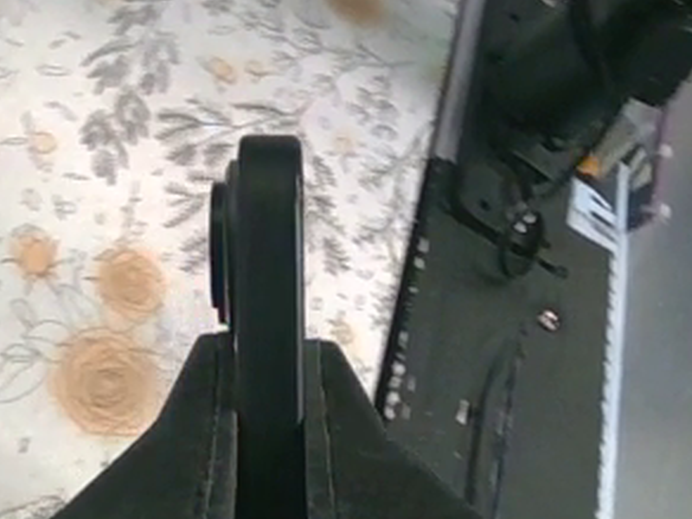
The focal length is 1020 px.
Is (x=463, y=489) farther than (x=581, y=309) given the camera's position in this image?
No

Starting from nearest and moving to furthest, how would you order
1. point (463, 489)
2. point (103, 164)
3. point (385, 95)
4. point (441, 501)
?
point (441, 501) < point (103, 164) < point (463, 489) < point (385, 95)

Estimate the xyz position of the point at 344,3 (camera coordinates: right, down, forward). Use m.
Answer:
(-0.001, -0.133, 0.525)

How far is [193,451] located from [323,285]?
0.34 metres

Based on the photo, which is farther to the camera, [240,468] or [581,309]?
[581,309]

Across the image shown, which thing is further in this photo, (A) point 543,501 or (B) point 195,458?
(A) point 543,501

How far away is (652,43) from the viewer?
46.1cm

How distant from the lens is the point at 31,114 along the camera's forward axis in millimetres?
392

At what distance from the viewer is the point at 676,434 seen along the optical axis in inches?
20.99

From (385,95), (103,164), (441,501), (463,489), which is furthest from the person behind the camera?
(385,95)

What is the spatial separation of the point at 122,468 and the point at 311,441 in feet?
0.06

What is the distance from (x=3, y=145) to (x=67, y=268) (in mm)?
54

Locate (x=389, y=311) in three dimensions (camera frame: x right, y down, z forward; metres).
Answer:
(0.019, 0.023, 0.459)

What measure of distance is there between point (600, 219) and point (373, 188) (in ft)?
0.51

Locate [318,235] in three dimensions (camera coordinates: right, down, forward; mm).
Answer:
(-13, -11, 452)

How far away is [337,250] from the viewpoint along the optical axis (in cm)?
45.5

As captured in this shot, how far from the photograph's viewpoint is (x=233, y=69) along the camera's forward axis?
1.519ft

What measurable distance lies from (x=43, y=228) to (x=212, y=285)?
0.07m

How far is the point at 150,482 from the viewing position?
90mm

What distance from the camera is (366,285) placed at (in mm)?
457

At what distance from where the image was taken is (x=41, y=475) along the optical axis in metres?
0.34

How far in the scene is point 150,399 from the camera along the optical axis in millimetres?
374

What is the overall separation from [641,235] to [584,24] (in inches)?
5.60
